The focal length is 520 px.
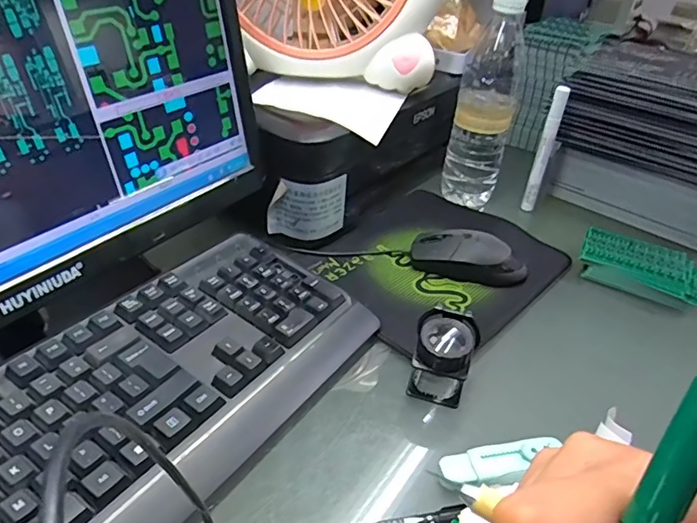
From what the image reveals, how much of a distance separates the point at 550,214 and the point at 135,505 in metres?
0.55

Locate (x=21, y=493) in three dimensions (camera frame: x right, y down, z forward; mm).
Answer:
(-173, 123, 273)

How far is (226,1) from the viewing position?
423 mm

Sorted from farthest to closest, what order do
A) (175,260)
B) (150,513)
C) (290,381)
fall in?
(175,260) → (290,381) → (150,513)

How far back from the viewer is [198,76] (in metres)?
0.42

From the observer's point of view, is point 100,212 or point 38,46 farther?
point 100,212

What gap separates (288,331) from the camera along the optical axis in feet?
1.29

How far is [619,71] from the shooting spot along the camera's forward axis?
0.57 meters

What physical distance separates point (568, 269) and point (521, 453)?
0.27m

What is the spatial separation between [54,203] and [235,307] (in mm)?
401

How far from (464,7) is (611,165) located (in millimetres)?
262

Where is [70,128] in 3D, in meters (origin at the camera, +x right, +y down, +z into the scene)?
(-0.177, -0.084, 0.348)

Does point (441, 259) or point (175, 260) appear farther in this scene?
point (175, 260)

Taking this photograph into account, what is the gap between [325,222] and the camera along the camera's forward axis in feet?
1.73

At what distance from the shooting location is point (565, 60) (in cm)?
71.2

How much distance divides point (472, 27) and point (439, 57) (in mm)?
65

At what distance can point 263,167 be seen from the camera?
49.5cm

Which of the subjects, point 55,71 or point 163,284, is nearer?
point 55,71

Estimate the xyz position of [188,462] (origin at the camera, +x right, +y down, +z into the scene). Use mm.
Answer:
(-96, 121, 309)

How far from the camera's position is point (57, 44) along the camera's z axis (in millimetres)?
330

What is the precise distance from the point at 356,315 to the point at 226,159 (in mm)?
175

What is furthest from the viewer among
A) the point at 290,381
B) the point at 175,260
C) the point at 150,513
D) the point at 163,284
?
the point at 175,260

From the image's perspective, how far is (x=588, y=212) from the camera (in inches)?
25.30
